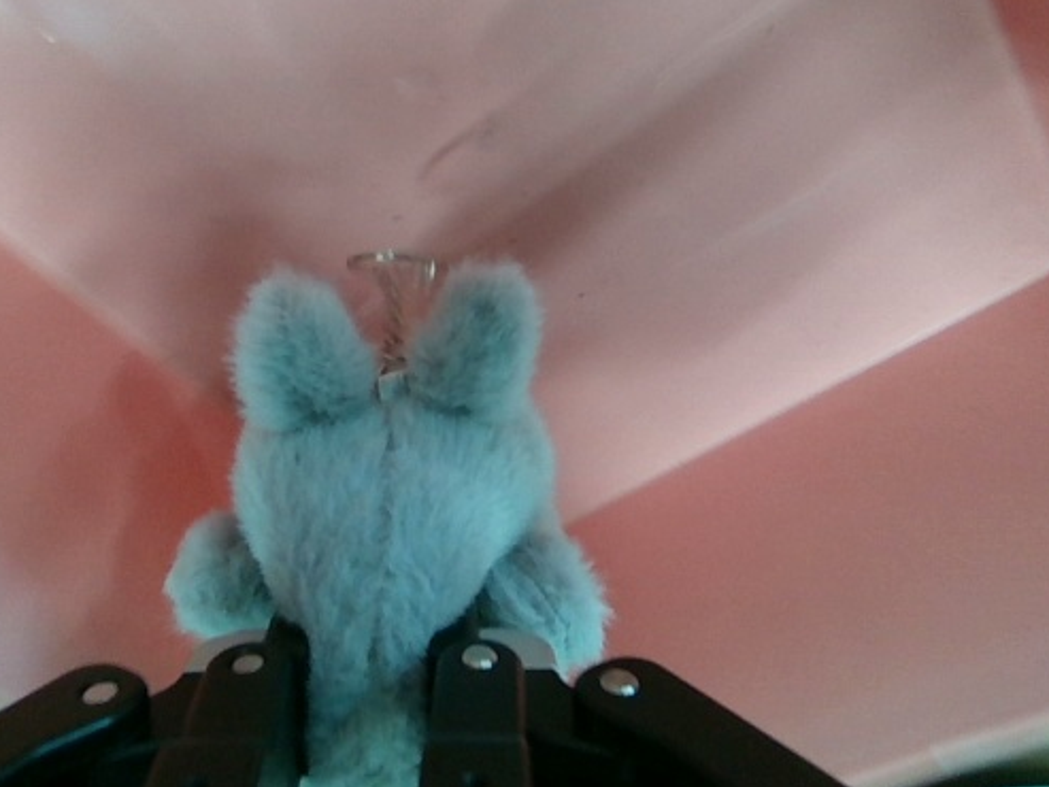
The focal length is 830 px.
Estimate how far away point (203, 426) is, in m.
0.24
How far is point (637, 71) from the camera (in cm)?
19.2
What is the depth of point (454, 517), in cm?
14.5
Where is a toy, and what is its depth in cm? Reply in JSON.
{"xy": [396, 490], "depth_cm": 14.7}
